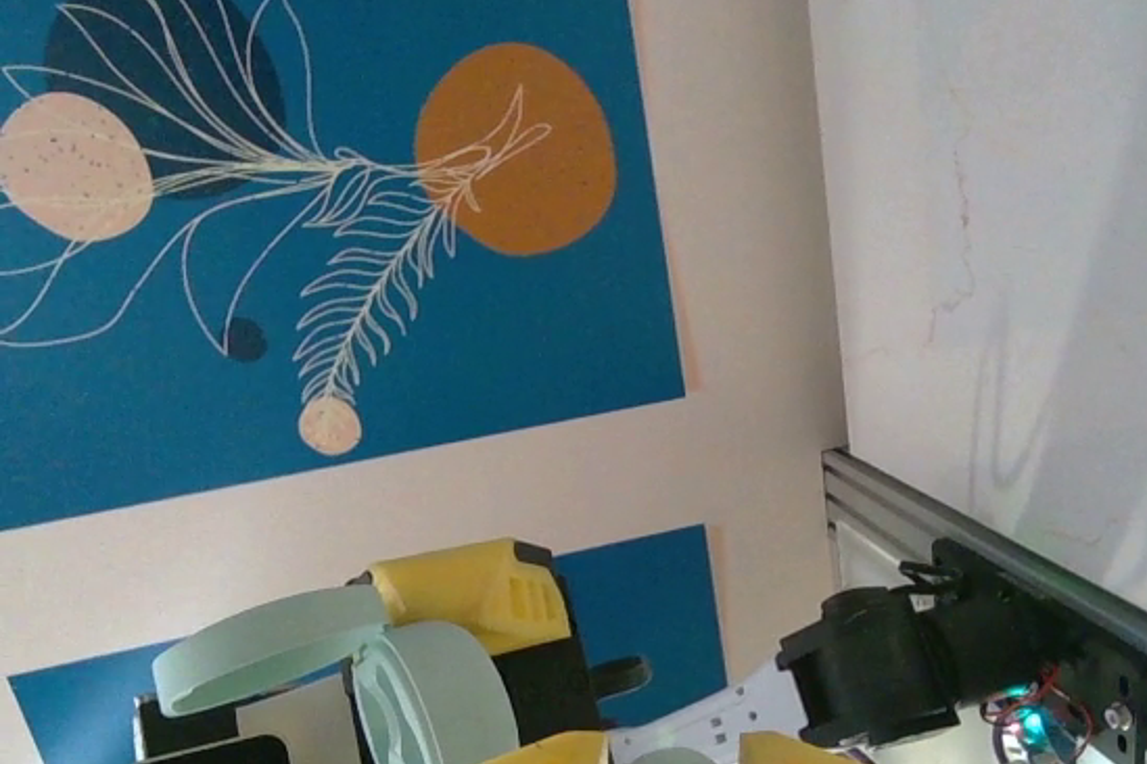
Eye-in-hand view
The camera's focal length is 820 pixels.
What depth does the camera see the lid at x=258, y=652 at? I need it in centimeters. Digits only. 13.9
